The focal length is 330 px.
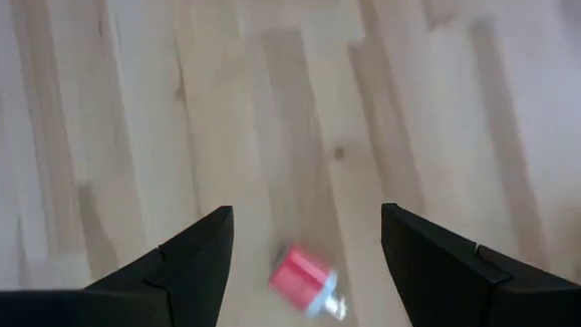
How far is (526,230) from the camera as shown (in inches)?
8.64

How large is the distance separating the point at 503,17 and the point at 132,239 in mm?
299

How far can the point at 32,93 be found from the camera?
0.756 feet

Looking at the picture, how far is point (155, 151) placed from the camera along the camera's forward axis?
0.227 metres

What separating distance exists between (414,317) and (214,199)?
0.164m

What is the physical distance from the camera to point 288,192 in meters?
0.224

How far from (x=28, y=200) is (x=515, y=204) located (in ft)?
1.112

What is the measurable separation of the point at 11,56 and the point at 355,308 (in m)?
0.304

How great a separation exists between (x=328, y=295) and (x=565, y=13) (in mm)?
246

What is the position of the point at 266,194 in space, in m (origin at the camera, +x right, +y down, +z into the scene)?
(-0.017, 0.021, 0.224)

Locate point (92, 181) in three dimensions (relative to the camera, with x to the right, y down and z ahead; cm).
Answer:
(-14.0, 1.2, 22.7)

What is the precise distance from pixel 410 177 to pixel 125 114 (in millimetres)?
203

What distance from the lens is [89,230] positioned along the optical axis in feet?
0.738

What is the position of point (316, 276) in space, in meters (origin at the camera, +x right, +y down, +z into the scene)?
(0.015, 0.067, 0.194)

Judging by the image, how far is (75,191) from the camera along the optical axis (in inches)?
8.92

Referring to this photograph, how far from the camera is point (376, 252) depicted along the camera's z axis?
0.221 metres

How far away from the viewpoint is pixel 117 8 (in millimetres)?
232

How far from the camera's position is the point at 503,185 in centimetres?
22.1
